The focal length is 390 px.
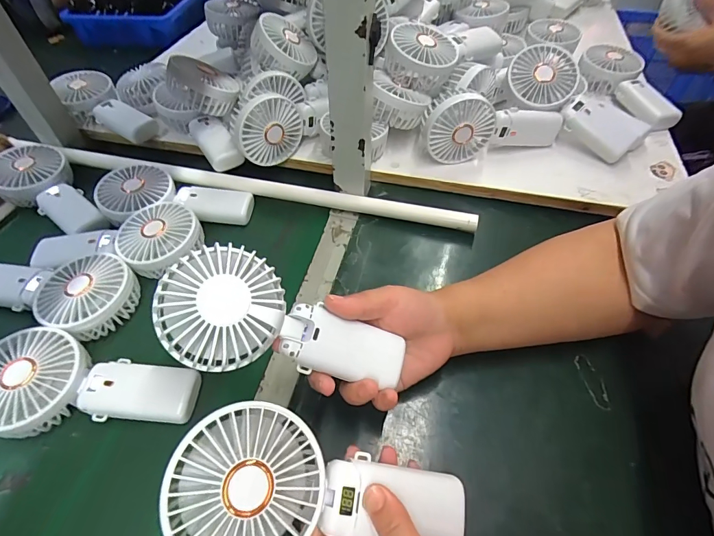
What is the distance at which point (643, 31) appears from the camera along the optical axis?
1.366 metres

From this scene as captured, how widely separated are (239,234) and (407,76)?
0.950 feet

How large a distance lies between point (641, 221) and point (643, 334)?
0.397 feet

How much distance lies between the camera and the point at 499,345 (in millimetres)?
353

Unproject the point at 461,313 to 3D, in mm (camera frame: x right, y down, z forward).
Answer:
(87, 38, 333)

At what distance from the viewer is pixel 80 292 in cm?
37.9

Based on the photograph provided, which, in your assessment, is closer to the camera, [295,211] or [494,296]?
[494,296]

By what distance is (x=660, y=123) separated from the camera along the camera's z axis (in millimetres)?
538

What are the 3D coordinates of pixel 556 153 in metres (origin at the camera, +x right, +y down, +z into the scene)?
(0.267, -0.154, 0.527)

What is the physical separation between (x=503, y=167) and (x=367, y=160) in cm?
17.8

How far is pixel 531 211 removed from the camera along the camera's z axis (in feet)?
1.620

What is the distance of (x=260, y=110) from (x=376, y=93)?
0.458 ft

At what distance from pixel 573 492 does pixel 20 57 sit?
2.427 ft

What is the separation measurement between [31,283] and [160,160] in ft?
0.686

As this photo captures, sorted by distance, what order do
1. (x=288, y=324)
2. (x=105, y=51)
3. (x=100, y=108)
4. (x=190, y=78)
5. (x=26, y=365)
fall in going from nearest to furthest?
(x=288, y=324)
(x=26, y=365)
(x=190, y=78)
(x=100, y=108)
(x=105, y=51)

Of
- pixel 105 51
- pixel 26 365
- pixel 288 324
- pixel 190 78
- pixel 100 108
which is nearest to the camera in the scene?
pixel 288 324

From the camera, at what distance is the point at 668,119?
53.9cm

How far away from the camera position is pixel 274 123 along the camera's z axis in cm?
46.9

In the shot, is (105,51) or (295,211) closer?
(295,211)

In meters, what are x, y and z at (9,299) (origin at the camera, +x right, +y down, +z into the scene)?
(-0.352, 0.031, 0.395)

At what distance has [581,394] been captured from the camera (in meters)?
0.359

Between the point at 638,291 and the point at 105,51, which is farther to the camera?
the point at 105,51

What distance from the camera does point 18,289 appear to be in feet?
1.293
